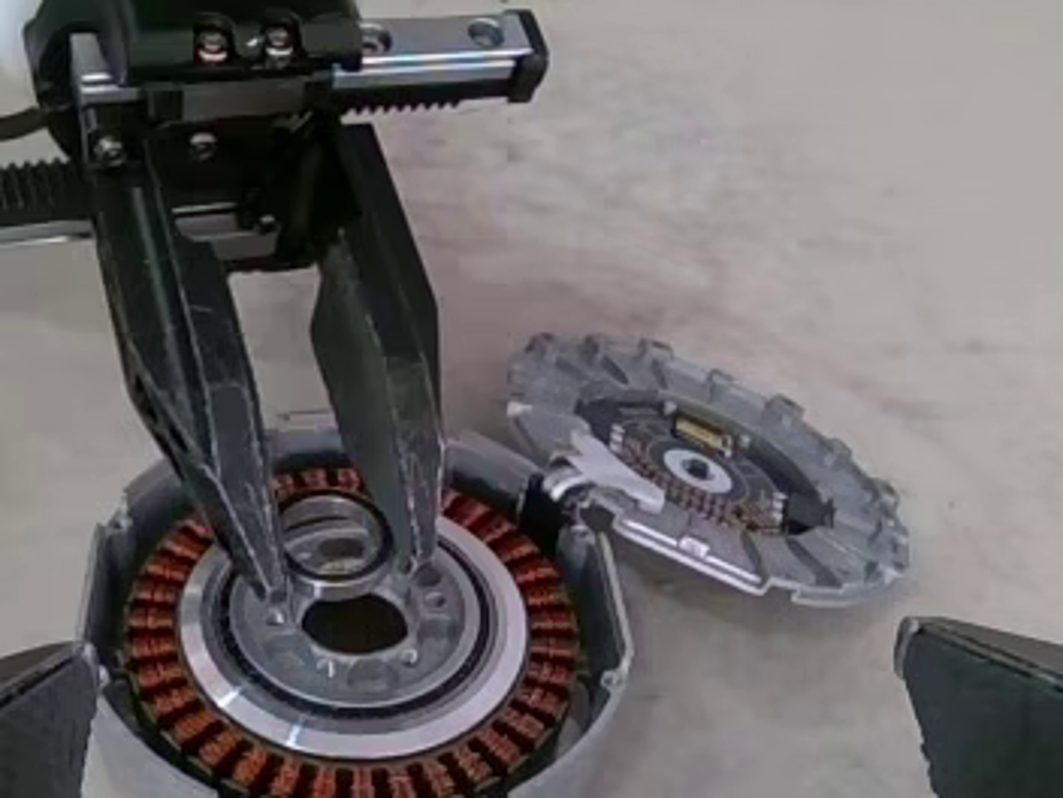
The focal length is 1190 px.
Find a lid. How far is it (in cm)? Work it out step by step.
Pixel: (708, 470)
Edge pixels: (511, 382), (906, 558)
Size in the image = √((906 - 511)² + (558 - 382)²) = 432 px
True size ≈ 8.8 cm
Depth = focal length · true size / size in the image = 1190 · 8.8 / 432 = 24.2 cm
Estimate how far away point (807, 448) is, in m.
0.267
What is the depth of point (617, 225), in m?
0.340
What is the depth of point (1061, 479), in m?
0.271
